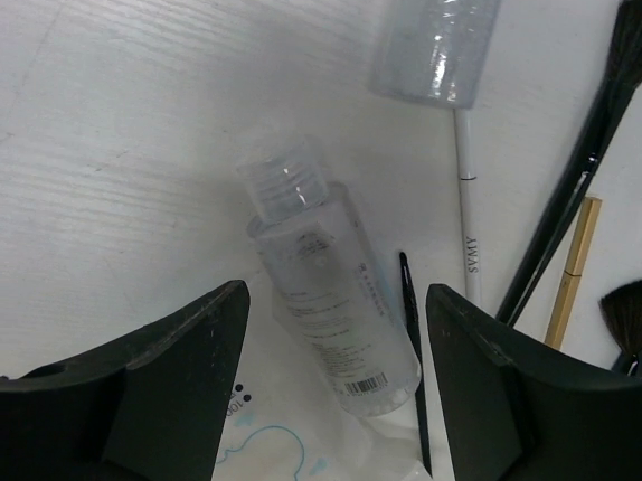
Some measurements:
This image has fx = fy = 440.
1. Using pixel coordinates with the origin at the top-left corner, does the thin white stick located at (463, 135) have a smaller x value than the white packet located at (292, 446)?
no
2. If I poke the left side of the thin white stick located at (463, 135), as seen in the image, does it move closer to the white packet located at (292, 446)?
no
